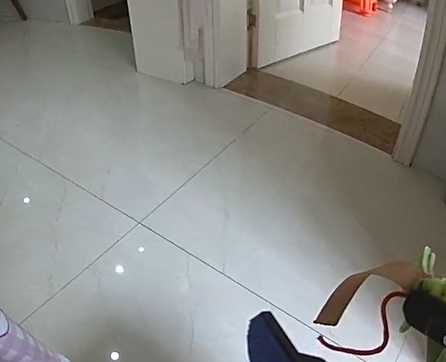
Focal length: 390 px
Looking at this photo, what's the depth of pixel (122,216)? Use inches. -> approx. 43.6 inches
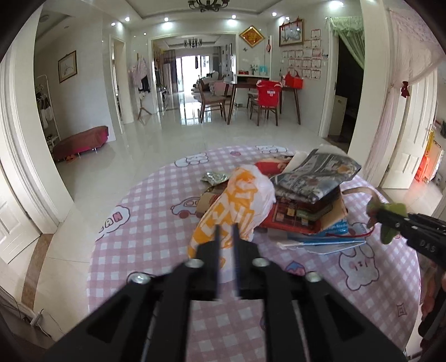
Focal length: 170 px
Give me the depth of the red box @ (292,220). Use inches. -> approx. 6.9 inches
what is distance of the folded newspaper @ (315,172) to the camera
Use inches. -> approx. 7.0 inches
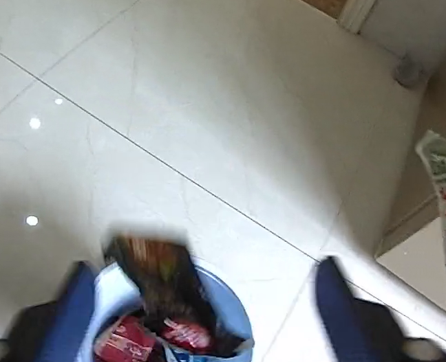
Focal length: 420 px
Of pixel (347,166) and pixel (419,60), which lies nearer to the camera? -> pixel (347,166)
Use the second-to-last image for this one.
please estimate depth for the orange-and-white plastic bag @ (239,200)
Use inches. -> approx. 5.3 inches
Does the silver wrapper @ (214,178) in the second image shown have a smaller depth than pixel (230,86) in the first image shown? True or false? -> true
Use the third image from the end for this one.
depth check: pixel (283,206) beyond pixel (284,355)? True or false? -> true
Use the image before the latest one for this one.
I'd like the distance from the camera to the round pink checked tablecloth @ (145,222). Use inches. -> approx. 9.1 inches
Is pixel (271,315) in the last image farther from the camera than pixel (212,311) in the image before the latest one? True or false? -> true
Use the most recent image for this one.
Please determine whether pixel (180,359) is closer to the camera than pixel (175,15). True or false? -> true
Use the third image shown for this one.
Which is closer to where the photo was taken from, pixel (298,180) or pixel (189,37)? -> pixel (298,180)
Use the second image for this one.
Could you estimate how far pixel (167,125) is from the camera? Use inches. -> approx. 113.7 inches
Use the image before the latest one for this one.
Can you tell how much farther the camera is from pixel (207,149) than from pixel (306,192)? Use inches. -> approx. 72.9 inches
